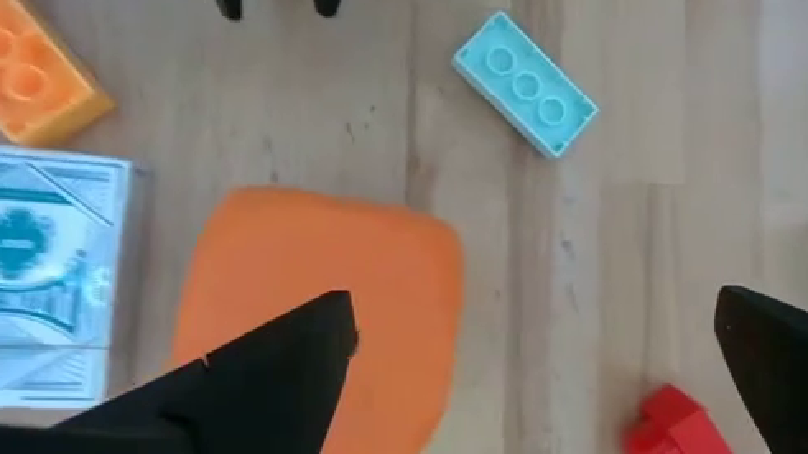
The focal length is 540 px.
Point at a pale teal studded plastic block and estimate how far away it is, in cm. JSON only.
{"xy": [501, 61], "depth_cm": 23.9}
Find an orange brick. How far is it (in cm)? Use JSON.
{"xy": [28, 84], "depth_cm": 18.7}
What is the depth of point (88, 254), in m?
0.190
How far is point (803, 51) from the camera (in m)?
0.291
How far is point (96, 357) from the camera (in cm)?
18.9
